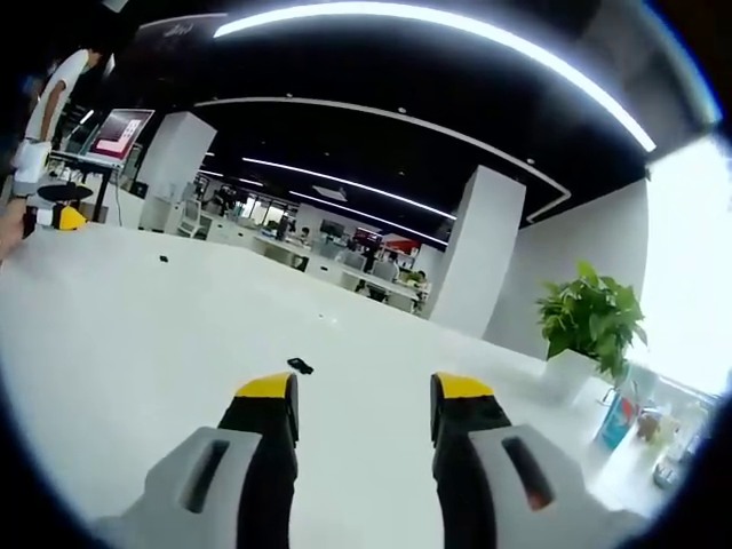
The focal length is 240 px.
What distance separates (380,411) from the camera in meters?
0.24

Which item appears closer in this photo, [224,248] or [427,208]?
[224,248]

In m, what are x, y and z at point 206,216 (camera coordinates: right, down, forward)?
(-2.131, -0.761, 2.654)

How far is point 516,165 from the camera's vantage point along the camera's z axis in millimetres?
2091

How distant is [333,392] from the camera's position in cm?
24.2

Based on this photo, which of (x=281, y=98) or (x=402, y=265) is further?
(x=402, y=265)

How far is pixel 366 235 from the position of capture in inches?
168.97

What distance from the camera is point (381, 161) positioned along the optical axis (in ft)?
11.22

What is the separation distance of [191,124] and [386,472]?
507.6 centimetres

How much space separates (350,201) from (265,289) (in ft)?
13.03

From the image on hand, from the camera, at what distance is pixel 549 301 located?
515 mm

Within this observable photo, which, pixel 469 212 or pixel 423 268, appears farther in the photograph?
pixel 423 268

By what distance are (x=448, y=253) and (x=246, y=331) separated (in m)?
2.67

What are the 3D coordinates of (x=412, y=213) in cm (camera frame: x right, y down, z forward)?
(84.0, -108.9, 421.1)

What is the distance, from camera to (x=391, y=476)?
13.8cm

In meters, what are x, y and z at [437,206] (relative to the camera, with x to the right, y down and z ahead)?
(1.288, -1.207, 4.088)

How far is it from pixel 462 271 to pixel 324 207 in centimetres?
297.1

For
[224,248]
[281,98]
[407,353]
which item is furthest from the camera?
[281,98]

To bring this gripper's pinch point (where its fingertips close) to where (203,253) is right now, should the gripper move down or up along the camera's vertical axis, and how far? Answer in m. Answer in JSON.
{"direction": "up", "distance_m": 0.119}

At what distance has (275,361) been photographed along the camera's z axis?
259 mm

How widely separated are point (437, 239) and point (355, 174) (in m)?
1.91

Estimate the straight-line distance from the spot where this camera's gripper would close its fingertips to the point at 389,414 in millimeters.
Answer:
146

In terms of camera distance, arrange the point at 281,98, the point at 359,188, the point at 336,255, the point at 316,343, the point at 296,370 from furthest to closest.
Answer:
the point at 359,188
the point at 336,255
the point at 281,98
the point at 316,343
the point at 296,370

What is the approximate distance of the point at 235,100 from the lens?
8.041ft

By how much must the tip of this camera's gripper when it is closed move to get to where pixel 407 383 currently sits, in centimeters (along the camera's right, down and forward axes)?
(5.1, 10.9, 20.2)

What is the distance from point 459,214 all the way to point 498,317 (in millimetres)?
1515

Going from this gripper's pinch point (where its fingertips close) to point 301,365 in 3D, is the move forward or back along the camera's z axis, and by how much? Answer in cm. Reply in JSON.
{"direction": "forward", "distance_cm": 14.8}
